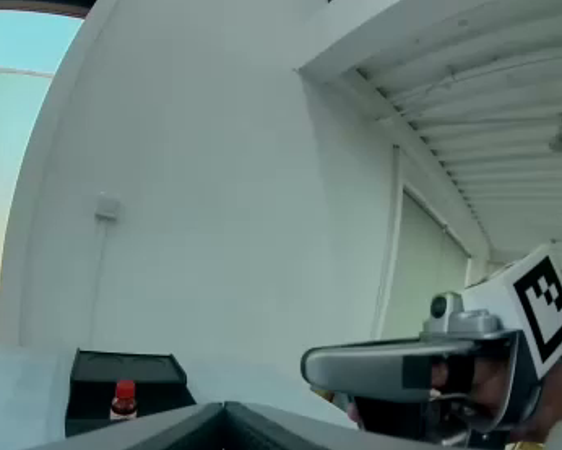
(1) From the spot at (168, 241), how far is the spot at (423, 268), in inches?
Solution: 107.1 in
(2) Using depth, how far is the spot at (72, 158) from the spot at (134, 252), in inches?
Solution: 17.6 in
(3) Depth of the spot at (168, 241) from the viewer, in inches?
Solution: 36.6 in
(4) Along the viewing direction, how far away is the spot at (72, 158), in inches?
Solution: 29.0 in
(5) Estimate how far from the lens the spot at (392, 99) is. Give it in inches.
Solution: 75.3 in
